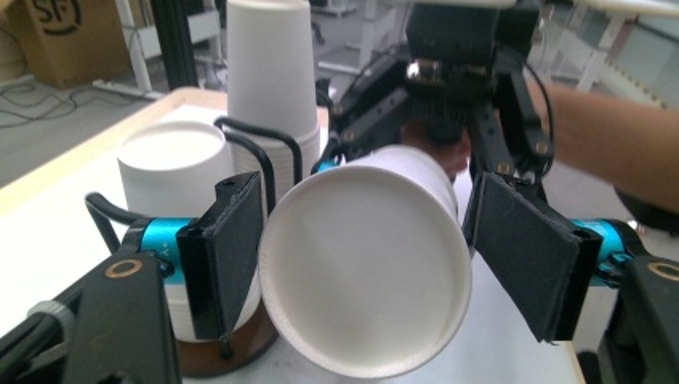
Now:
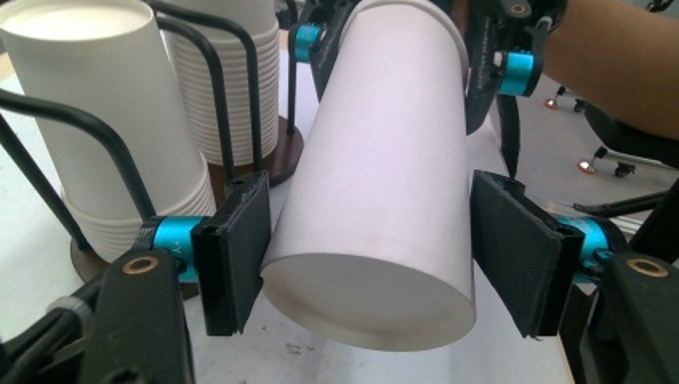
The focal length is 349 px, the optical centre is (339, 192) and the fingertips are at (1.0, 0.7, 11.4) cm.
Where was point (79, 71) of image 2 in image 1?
[168, 191]
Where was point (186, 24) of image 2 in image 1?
[247, 138]
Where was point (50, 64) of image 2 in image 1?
[149, 187]
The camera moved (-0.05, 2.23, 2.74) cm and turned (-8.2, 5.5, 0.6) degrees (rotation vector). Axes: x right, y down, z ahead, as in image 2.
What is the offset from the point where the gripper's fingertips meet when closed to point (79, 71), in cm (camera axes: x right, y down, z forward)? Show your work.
Same point in image 1: (168, 191)
Lens distortion: small
Without the rotation = (168, 191) rotated by (8.2, -5.5, -0.6) degrees = (122, 141)
Shift in y = 141 - 71 = 70 px
Pixels from centre = 141 - 192 = -51 px
Depth = (focal length × move down - pixels from centre × move ahead) / shift = (349 × 2.23 - (-51) × 2.74) / 70 = (778.27 - (-139.74)) / 70 = 918.01 / 70 = 13.1 cm
Right of the camera ≈ -9.9 cm
Down from the camera ≈ -4.6 cm
From the fingertips = (right, down, depth) - fingertips = (-9.9, -4.6, 13.1) - (1.0, 0.7, 11.4) = (-10.9, -5.3, 1.7) cm
Between the fingers? no
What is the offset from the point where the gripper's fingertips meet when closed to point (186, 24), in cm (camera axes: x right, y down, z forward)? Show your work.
Same point in image 1: (247, 138)
Lens distortion: small
Without the rotation = (247, 138) rotated by (8.2, -5.5, -0.6) degrees = (205, 84)
Shift in y = 84 - 24 = 60 px
Pixels from centre = 84 - 192 = -108 px
Depth = (focal length × move down - pixels from centre × move ahead) / shift = (349 × 2.23 - (-108) × 2.74) / 60 = (778.27 - (-295.92)) / 60 = 1074.19 / 60 = 17.9 cm
Right of the camera = (x - centre x) × depth / focal length = (186 - 339) × 17.9 / 349 = -7.8 cm
Down from the camera = (y - centre y) × depth / focal length = (24 - 192) × 17.9 / 349 = -8.6 cm
From the fingertips = (right, down, depth) - fingertips = (-7.8, -8.6, 17.9) - (1.0, 0.7, 11.4) = (-8.8, -9.3, 6.5) cm
Between the fingers? no
